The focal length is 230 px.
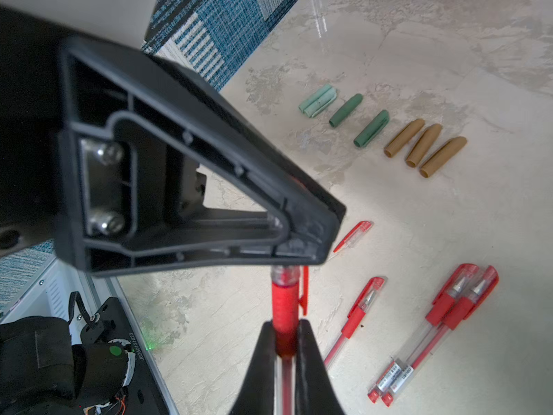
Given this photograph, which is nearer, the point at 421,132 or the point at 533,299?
the point at 533,299

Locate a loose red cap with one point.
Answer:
(352, 236)

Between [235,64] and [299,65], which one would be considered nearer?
[299,65]

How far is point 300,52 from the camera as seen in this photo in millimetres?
447

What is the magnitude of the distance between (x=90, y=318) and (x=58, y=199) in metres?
0.411

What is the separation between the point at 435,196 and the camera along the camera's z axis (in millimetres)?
255

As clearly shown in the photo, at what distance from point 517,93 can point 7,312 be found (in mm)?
899

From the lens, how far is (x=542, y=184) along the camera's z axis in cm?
22.1

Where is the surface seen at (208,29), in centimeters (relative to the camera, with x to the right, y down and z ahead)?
(-14.1, -34.9, 49.3)

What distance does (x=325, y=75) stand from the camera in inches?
15.61

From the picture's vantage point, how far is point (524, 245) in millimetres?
209

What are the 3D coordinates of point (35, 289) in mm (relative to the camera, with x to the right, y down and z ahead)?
(-464, 149, 471)

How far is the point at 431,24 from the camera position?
13.76 inches

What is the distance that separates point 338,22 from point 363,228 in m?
0.392

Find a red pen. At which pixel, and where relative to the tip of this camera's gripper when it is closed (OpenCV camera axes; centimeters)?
(283,302), offset (0.0, -2.0, -1.8)

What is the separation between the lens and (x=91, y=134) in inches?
2.44

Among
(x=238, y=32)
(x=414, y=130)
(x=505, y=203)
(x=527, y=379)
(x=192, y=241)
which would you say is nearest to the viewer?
(x=192, y=241)

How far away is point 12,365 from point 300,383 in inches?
11.28

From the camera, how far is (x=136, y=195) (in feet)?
0.241
